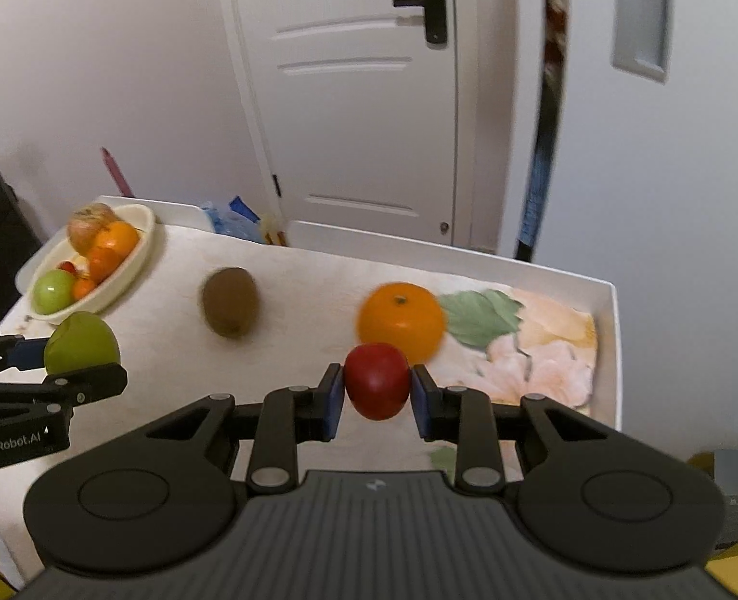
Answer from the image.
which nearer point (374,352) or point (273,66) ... point (374,352)
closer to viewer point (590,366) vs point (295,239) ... point (590,366)
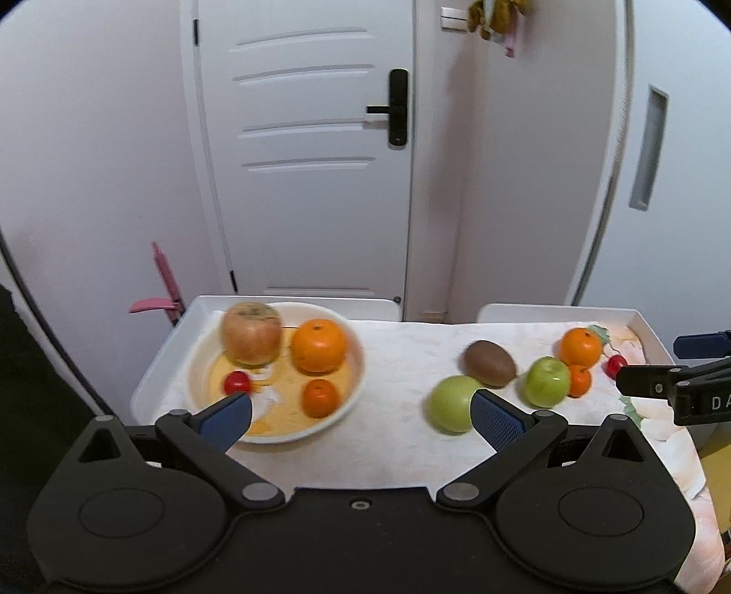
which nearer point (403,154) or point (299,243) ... point (403,154)
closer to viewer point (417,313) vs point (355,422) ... point (355,422)
